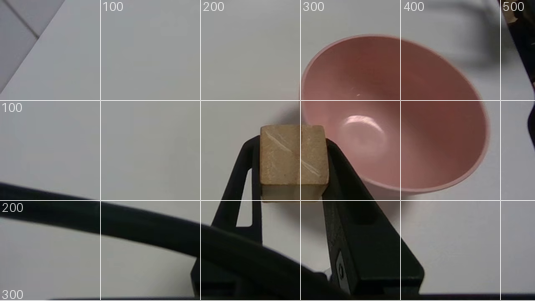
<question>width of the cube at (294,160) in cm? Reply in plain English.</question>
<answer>Around 3.2 centimetres across.</answer>
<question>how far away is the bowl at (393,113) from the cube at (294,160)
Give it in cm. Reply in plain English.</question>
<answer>Close to 19.6 centimetres.</answer>
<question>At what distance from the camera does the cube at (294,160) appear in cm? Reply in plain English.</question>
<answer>Estimated at 12.5 centimetres.</answer>
